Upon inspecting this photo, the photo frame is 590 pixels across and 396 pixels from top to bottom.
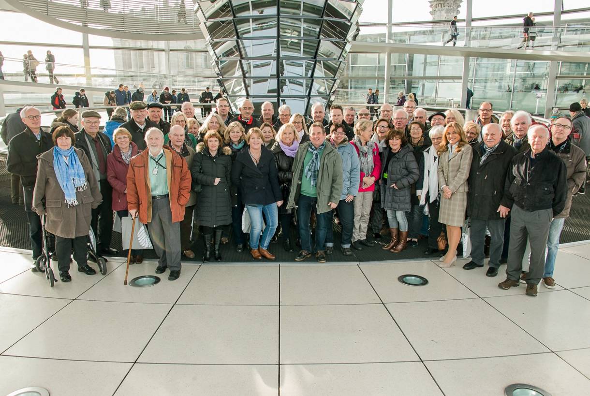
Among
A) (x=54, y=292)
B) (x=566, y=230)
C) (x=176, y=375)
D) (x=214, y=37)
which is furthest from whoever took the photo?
(x=214, y=37)

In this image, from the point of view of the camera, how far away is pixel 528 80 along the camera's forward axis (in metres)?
23.5

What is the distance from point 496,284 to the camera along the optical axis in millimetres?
4641

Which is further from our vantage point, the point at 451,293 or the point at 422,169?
the point at 422,169

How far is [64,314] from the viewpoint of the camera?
3.86m

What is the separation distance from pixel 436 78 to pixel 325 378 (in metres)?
26.5

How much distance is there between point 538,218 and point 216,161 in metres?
3.84

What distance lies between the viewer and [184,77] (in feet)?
60.5

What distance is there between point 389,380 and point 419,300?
4.76 feet

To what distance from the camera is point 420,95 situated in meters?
26.6

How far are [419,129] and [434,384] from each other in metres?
3.84

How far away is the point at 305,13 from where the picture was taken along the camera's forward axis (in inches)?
369

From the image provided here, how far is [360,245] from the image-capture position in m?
5.87

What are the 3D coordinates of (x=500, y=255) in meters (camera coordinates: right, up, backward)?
(2.61, -0.73, -4.97)

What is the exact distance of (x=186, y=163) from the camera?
5016 millimetres

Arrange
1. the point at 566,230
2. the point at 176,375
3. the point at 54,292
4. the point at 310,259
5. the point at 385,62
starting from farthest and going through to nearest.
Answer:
the point at 385,62 → the point at 566,230 → the point at 310,259 → the point at 54,292 → the point at 176,375

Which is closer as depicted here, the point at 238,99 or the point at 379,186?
the point at 379,186

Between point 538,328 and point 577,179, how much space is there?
6.02ft

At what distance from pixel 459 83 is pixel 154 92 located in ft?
62.3

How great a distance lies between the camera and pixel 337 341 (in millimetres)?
3391

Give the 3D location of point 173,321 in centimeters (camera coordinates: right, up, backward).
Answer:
(-116, -118, -374)

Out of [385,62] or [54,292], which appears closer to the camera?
[54,292]

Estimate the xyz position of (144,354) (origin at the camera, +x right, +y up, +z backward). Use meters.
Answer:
(-1.23, -1.29, -3.21)
